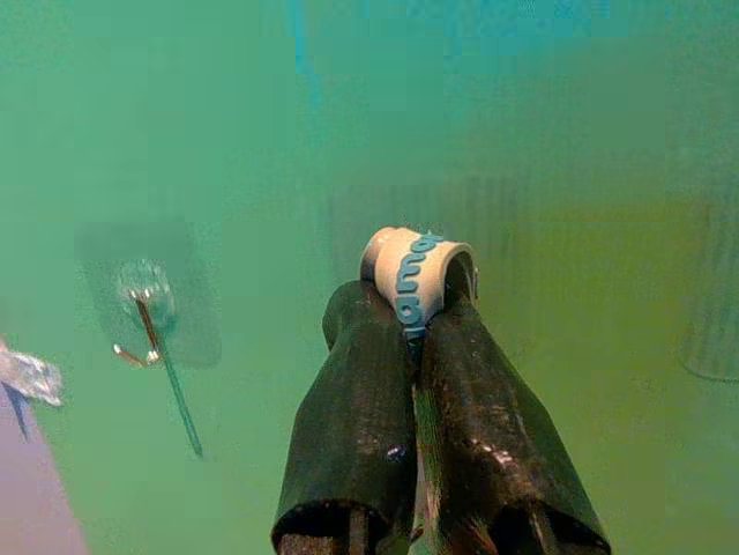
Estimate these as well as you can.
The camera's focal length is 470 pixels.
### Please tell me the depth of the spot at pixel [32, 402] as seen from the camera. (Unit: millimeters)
That's 259 mm.

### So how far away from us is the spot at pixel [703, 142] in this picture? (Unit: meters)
Approximately 0.121 m.

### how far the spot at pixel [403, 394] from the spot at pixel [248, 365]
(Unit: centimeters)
~14.2 cm

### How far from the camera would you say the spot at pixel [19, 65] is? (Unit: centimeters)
Depth: 19.2 cm.

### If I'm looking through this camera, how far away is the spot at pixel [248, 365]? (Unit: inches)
Estimated at 7.7 in.

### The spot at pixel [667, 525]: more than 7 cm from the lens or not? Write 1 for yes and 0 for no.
1

